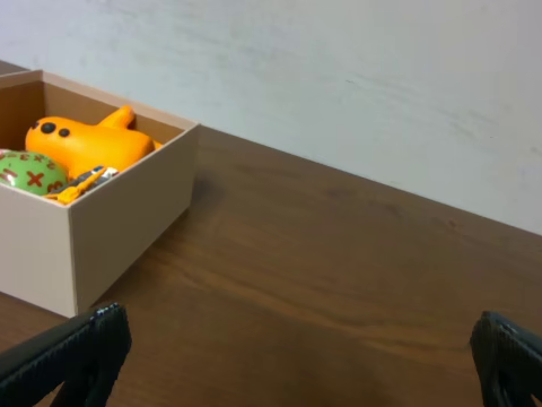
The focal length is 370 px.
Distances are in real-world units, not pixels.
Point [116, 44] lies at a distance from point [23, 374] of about 65.5 cm.
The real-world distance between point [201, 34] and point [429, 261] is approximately 47.0 cm.
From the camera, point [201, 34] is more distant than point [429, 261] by 13.3 cm.
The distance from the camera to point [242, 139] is 62.8 cm.
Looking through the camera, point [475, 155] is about 55.2 cm away.
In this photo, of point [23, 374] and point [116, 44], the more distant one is point [116, 44].
